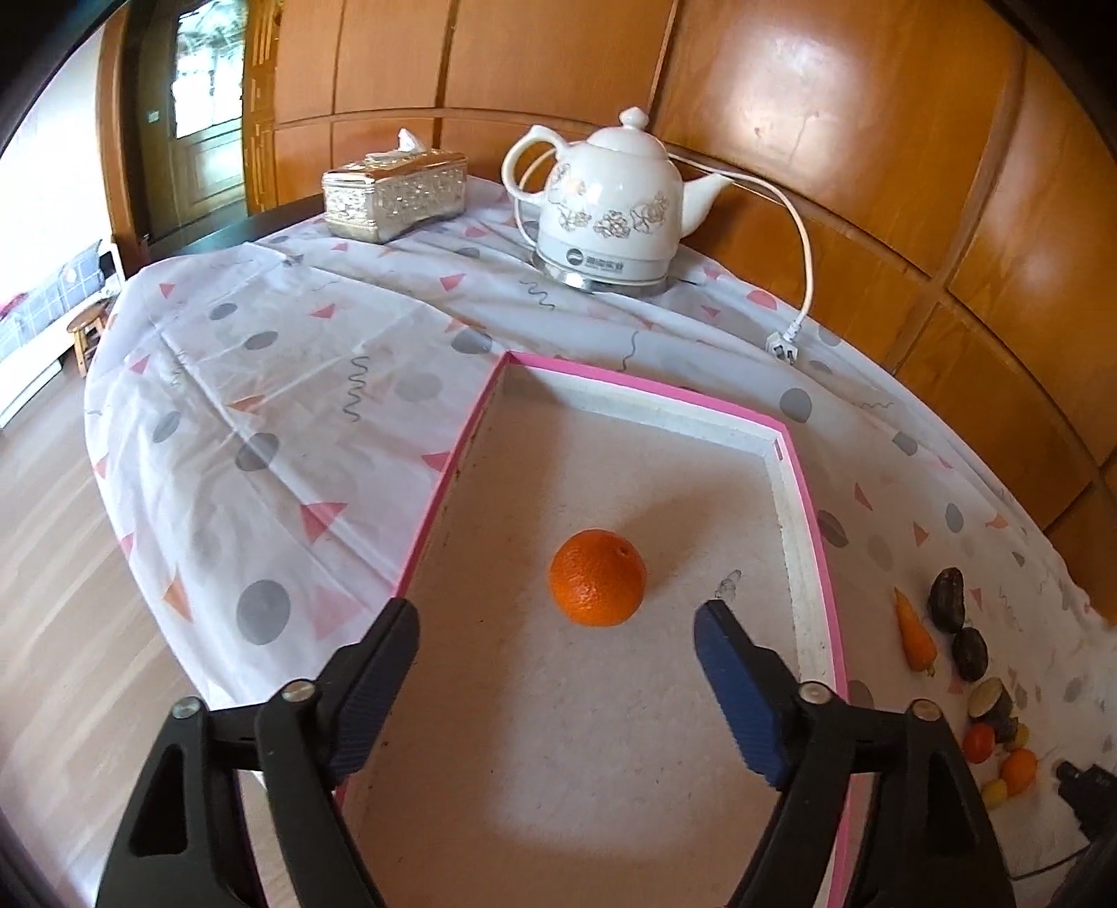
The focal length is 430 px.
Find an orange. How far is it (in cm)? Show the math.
Position in the image: (597, 577)
Edge pixels: (548, 578), (647, 578)
Apparent size = 647 − 548 = 99 px
Physical size ≈ 3.9 cm
Distance = focal length × physical size ÷ apparent size = 430 × 3.9 ÷ 99 = 16.9 cm
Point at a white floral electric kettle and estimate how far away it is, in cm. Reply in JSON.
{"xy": [608, 210], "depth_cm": 33.3}
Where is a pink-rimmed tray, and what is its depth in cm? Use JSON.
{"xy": [814, 517], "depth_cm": 20.1}
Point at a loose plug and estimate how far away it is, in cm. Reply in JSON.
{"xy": [782, 344], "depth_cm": 35.6}
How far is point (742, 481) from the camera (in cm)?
24.9
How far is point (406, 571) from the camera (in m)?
0.15
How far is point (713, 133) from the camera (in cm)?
34.3
